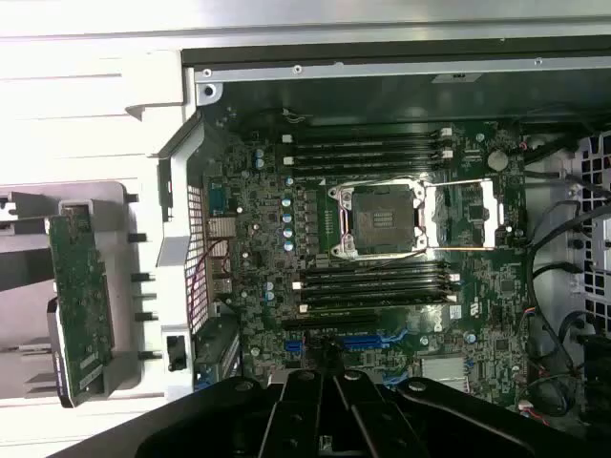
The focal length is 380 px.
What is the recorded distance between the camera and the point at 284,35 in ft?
1.21

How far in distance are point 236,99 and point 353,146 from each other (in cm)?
14.0

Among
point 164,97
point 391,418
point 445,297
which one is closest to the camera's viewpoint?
point 391,418

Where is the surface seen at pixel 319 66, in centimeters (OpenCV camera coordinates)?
(0.8, -9.3, 20.8)

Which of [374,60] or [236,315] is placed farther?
[236,315]

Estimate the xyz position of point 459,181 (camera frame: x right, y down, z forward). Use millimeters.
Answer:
(148, -49, 358)

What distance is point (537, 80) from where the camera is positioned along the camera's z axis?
238mm

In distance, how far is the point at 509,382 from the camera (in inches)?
14.67

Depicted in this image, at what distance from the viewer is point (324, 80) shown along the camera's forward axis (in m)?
0.22

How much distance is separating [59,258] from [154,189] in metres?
0.13

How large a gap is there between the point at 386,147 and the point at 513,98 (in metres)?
0.11

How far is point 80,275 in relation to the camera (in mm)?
315

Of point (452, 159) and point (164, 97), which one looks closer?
point (164, 97)

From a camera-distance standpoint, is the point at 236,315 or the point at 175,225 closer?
the point at 175,225

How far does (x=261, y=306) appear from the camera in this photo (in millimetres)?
361

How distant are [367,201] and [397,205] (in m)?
0.03

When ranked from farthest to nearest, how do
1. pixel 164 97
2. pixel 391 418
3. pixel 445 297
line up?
1. pixel 445 297
2. pixel 164 97
3. pixel 391 418

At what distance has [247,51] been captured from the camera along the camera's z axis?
0.20 m

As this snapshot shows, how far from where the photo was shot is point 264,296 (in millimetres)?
360

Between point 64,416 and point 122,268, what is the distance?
0.17 meters

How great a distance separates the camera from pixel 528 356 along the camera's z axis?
1.215 ft

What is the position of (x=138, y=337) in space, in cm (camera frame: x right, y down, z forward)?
(-16.8, 10.5, 37.9)

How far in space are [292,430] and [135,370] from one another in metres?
0.35
